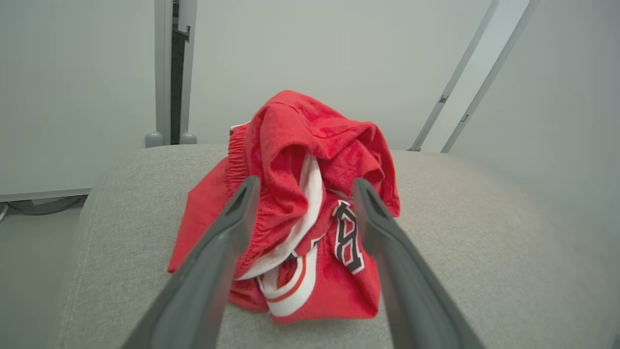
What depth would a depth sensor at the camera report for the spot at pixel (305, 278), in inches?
6.6
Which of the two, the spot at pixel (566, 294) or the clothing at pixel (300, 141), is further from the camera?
spot at pixel (566, 294)
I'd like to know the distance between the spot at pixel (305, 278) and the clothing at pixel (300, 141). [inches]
3.8
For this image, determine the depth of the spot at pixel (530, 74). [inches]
32.5
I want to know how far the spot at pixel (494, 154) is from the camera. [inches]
36.8
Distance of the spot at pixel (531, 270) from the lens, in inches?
13.3
